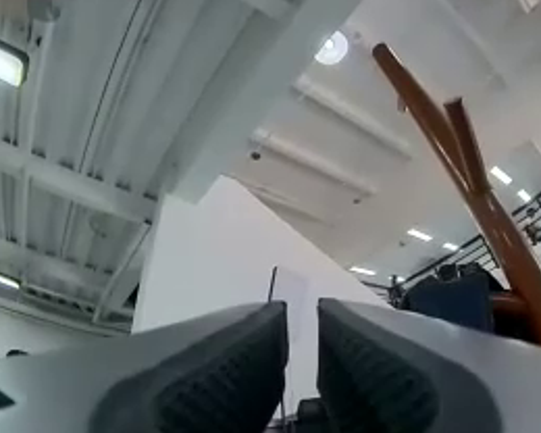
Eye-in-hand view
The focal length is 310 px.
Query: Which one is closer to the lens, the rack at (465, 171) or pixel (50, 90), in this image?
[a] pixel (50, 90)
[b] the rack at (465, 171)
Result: [b]
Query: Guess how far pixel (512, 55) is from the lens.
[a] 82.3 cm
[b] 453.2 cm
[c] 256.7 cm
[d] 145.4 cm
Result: [b]
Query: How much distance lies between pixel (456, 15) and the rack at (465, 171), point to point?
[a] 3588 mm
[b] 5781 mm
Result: [b]
